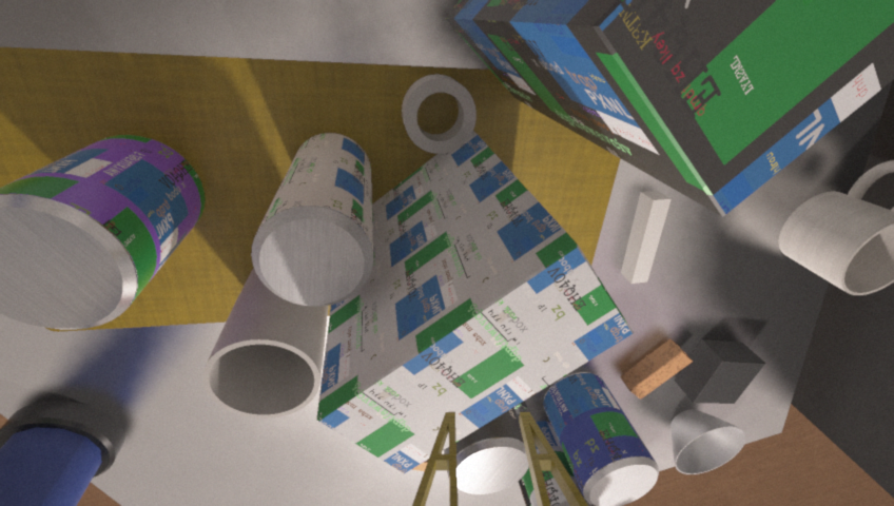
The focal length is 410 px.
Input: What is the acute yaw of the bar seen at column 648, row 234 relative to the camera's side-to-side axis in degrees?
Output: 90
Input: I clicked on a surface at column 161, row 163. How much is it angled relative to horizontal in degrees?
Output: 90
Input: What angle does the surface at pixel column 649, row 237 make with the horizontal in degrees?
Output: 1
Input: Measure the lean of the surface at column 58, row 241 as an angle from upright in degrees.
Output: 90
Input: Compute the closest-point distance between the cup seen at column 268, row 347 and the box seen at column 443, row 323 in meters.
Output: 0.033
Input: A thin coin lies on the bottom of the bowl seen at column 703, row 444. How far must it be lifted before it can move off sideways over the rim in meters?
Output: 0.043
